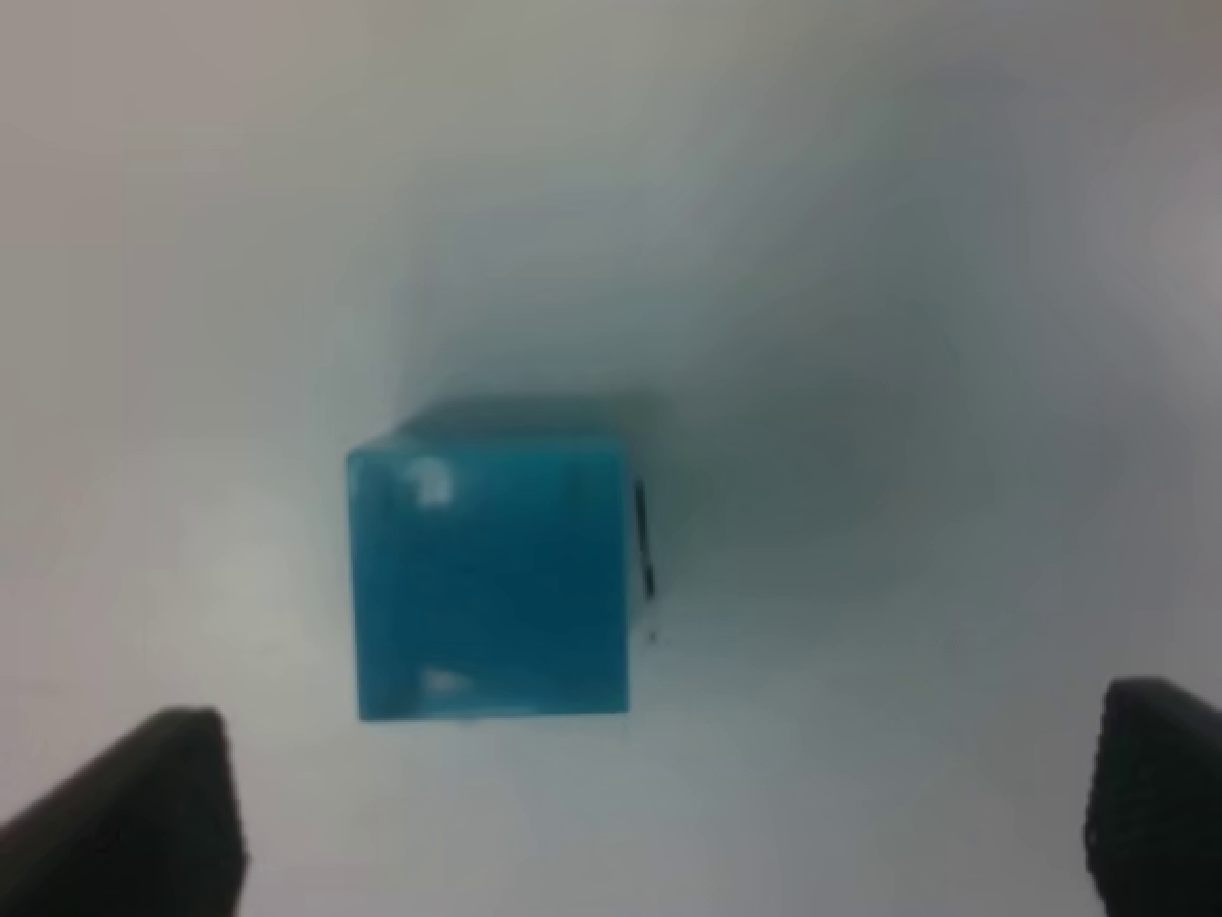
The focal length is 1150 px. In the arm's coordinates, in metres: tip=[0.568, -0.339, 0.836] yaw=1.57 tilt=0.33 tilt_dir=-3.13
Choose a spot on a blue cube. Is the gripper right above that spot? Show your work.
Blue cube: at (491, 583)
Where the gripper would land: (640, 664)
Error right in the picture ≈ -0.021 m
Error up in the picture ≈ 0.011 m
Picture right, in the arm's axes = (cos(yaw), sin(yaw)) = (cos(1.57), sin(1.57)) = (0.001, 1.000)
Picture up, in the arm's axes = (-sin(yaw), cos(yaw)) = (-1.000, 0.001)
Move = error right · picture right + error up · picture up = -0.021 · (0.001, 1.000) + 0.011 · (-1.000, 0.001) = (-0.011, -0.021) m
Target = tip + move = (0.568, -0.339) + (-0.011, -0.021) = (0.557, -0.360) m
Length of the move = √((-0.011)² + (-0.021)²) = 0.024 m
Lined up (within 0.02 m)? 0.024 ≥ 0.02, so no
